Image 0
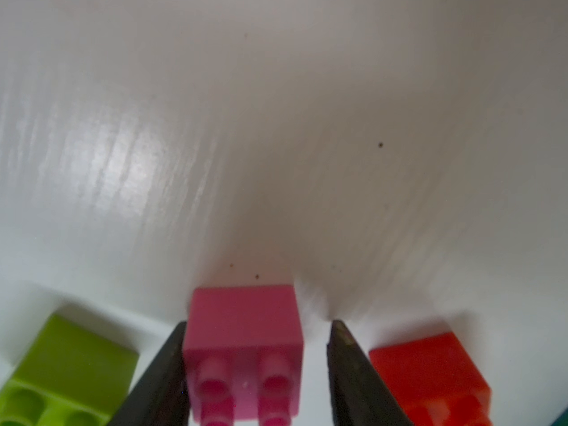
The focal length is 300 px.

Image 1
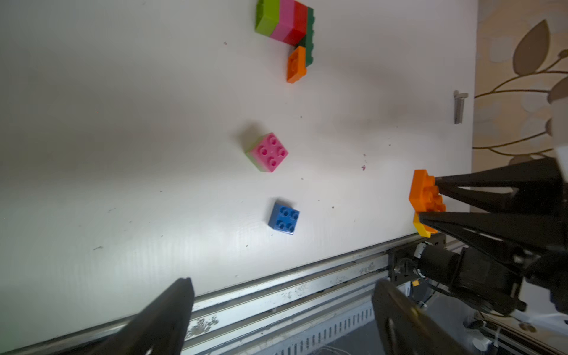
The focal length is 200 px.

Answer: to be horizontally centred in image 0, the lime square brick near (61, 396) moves right.
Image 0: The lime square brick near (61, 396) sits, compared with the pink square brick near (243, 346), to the left in the photo.
